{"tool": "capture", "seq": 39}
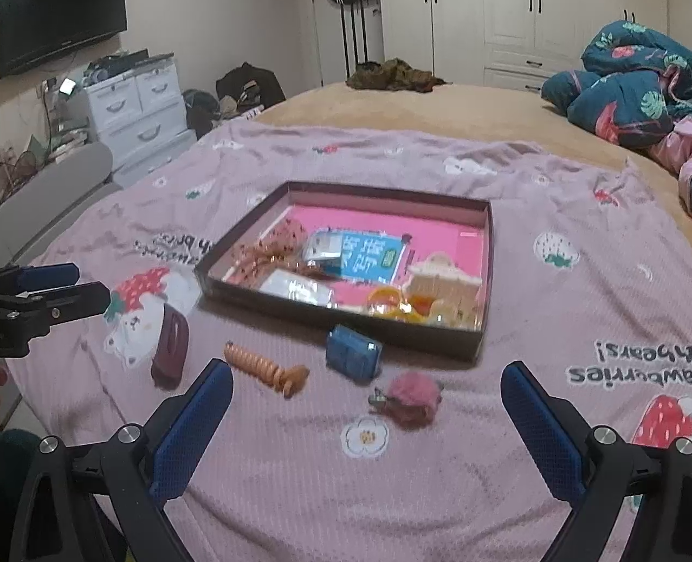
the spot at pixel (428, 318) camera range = 11 inches
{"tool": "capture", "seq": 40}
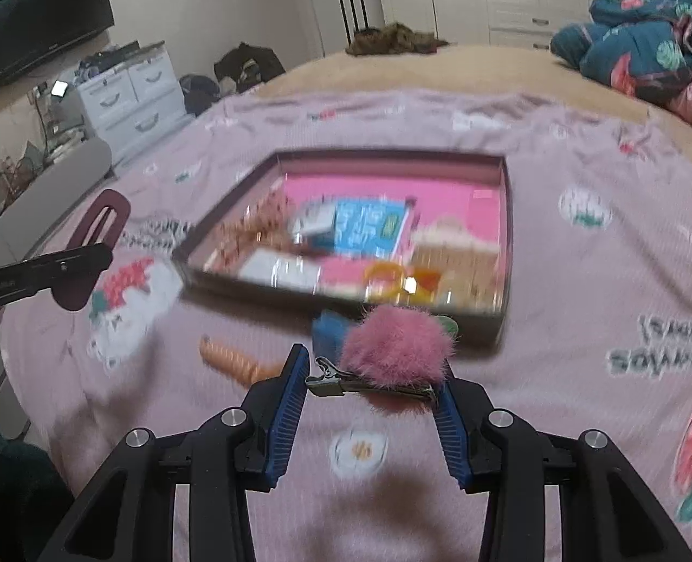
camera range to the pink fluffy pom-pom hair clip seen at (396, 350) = 4 inches
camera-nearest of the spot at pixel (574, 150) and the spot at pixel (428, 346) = The spot at pixel (428, 346)
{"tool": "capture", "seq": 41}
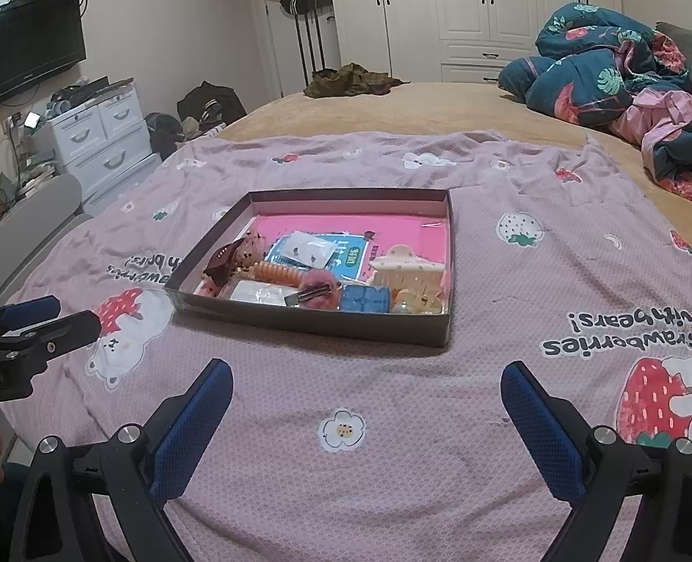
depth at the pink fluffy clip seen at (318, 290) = 12 inches
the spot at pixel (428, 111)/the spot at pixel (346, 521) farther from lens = The spot at pixel (428, 111)
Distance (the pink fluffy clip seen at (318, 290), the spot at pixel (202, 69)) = 108 inches
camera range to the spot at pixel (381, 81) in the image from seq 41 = 52 inches
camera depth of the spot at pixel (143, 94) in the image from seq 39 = 46 inches
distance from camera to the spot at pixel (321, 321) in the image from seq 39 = 12 inches
